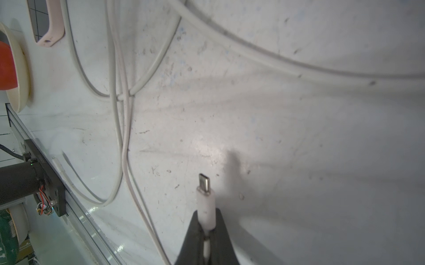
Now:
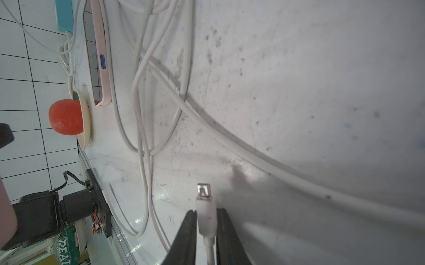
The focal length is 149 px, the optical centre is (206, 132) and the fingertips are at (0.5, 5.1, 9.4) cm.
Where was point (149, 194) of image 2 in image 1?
[125, 148]
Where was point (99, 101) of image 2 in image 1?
[44, 34]
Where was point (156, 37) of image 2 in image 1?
out of view
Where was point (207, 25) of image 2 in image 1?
out of view
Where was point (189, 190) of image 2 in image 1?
[182, 129]
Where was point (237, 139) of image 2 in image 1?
[256, 47]
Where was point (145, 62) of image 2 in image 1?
out of view
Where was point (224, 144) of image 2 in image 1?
[241, 54]
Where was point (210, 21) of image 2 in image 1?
out of view
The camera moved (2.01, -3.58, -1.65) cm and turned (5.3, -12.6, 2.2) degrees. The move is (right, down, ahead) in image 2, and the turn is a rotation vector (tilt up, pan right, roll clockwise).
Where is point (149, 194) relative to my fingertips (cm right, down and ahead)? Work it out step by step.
In image 1: (125, 148)
Lens distortion: small, but non-square pixels can throw off triangulation
Estimated depth ≈ 16.5 cm
Right of the camera ≈ -6.3 cm
Down from the camera ≈ 6.4 cm
From the fingertips = (right, down, depth) - fingertips = (-6.3, 6.4, 16.5) - (0.5, 5.1, 9.4) = (-6.8, 1.3, 7.1) cm
Is that point where the fingertips would close? no
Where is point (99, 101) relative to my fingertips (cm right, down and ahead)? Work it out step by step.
In image 1: (44, 34)
Lens distortion: small, but non-square pixels can throw off triangulation
Estimated depth ≈ 24.1 cm
Right of the camera ≈ -17.3 cm
Down from the camera ≈ -4.7 cm
From the fingertips = (right, down, depth) - fingertips = (-17.3, -4.7, 24.1) - (0.5, 5.1, 9.4) = (-17.8, -9.8, 14.7) cm
Is that point where the fingertips would close? no
